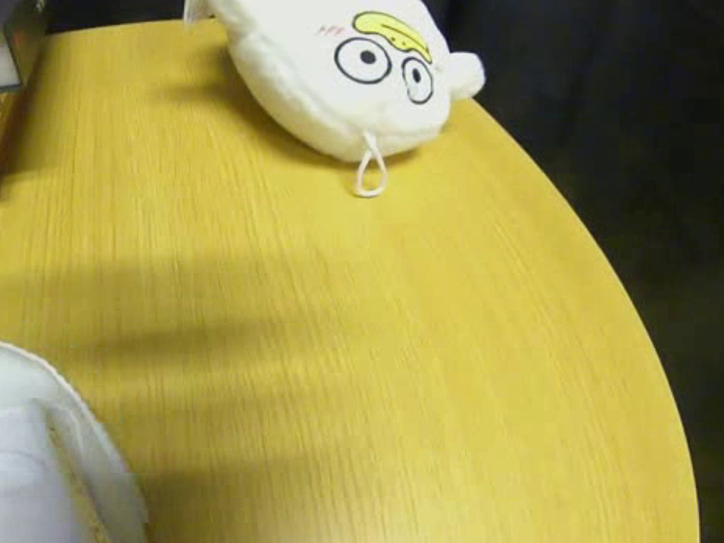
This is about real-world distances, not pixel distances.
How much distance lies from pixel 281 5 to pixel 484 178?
0.177m

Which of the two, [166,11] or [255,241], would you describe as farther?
[166,11]

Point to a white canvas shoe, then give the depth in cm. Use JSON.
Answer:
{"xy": [3, 507], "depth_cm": 9.2}

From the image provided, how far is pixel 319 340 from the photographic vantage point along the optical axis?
0.227 m

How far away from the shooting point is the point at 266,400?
0.200 meters

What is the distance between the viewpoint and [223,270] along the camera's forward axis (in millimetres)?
239

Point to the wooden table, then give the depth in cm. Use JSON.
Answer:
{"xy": [370, 398], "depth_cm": 21.4}

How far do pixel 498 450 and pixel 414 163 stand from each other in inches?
8.19

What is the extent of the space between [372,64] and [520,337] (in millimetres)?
180

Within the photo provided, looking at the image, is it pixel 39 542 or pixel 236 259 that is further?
pixel 236 259

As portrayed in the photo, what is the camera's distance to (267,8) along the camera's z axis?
258mm

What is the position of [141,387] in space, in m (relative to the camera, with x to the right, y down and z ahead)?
(-0.089, 0.054, 0.189)

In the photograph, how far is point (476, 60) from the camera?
33.3cm

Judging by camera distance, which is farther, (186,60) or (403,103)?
(186,60)

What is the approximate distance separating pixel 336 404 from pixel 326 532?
0.060 meters

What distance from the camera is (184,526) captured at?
0.514ft

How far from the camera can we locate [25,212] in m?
0.237

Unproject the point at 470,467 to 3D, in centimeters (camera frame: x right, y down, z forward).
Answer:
(5.4, 9.0, 20.6)

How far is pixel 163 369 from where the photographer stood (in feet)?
0.645
